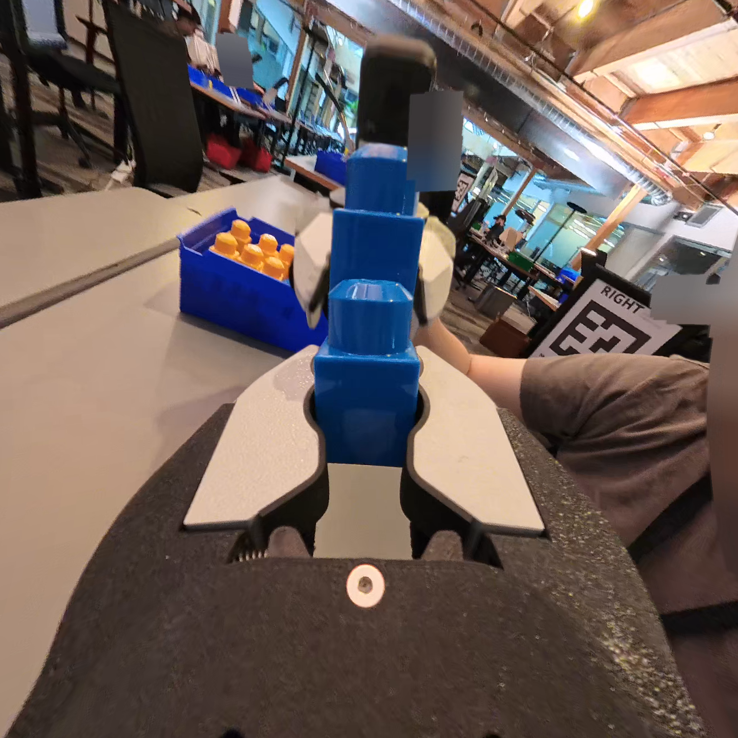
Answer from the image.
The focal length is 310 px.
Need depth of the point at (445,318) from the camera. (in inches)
134.9 inches
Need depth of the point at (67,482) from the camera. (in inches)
8.7 inches
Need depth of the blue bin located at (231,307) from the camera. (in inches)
16.2 inches
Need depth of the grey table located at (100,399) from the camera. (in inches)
10.8 inches
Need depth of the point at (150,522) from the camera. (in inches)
2.4 inches
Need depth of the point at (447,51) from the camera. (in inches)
175.0 inches
